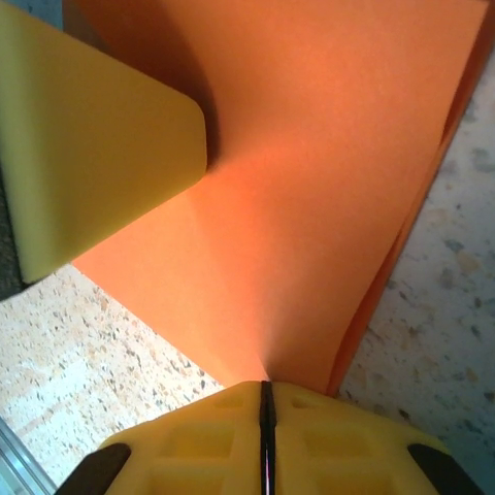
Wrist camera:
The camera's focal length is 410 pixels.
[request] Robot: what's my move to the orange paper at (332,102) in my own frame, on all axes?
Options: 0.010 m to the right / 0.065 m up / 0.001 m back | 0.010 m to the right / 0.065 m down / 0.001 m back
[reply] 0.010 m to the right / 0.065 m up / 0.001 m back
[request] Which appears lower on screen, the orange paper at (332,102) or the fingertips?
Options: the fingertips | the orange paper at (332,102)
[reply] the fingertips
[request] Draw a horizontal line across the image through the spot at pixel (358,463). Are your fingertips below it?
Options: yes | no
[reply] no
